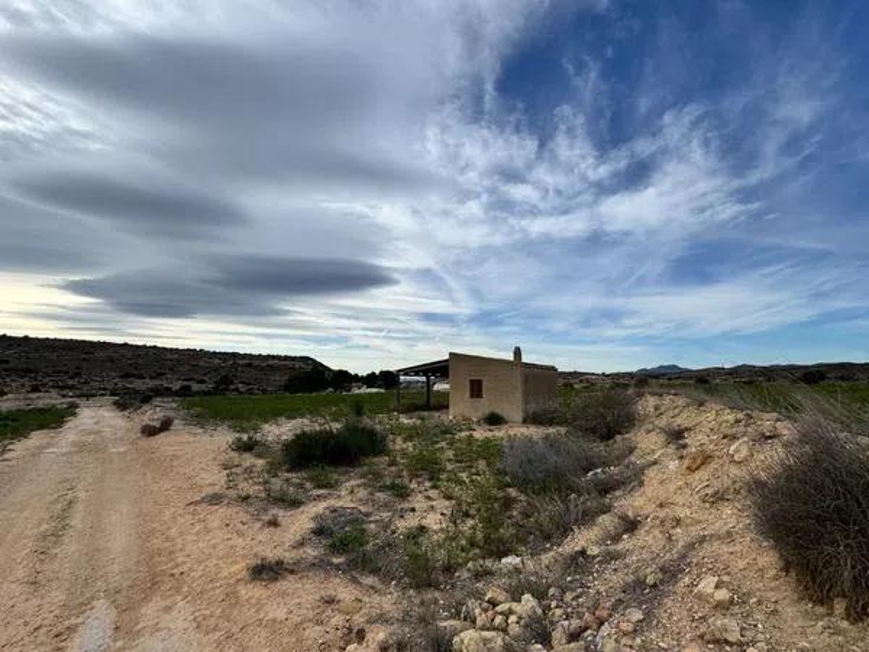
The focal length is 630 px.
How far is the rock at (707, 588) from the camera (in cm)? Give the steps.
Endpoints: (713, 575), (700, 599)
True size ≈ 21.8 cm
Apparent size = √((713 − 700)² + (599 − 575)²) = 27 px
Depth = focal length × true size / apparent size = 630 × 21.8 / 27 = 508.7 cm
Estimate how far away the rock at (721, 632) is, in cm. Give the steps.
Endpoints: (704, 632), (741, 633)
True size ≈ 25.8 cm
Apparent size = √((741 − 704)² + (633 − 632)²) = 37 px
Depth = focal length × true size / apparent size = 630 × 25.8 / 37 = 439.3 cm
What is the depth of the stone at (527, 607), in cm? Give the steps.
Endpoints: (515, 609), (542, 609)
True size ≈ 23.3 cm
Apparent size = 542 − 515 = 27 px
Depth = focal length × true size / apparent size = 630 × 23.3 / 27 = 543.7 cm
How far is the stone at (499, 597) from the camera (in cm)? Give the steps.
Endpoints: (484, 599), (511, 599)
True size ≈ 25.4 cm
Apparent size = 511 − 484 = 27 px
Depth = focal length × true size / apparent size = 630 × 25.4 / 27 = 592.7 cm
